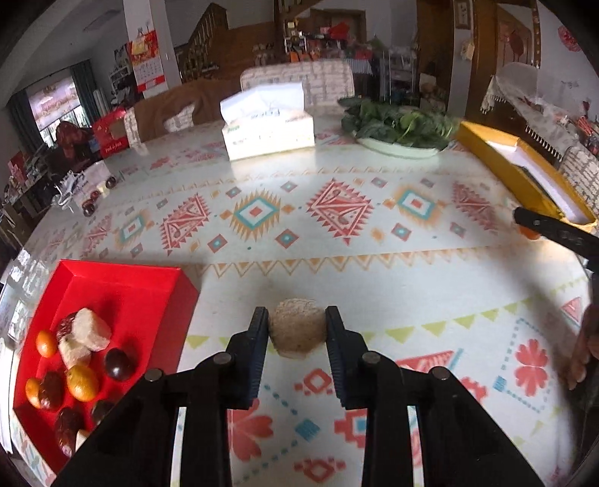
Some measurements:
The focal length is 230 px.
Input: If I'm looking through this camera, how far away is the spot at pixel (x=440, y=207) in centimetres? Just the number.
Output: 23.2
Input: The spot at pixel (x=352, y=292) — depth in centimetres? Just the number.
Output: 17.2
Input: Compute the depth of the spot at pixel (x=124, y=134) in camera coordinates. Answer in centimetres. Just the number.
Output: 175.0
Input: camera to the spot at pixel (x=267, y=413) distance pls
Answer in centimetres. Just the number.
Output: 11.6
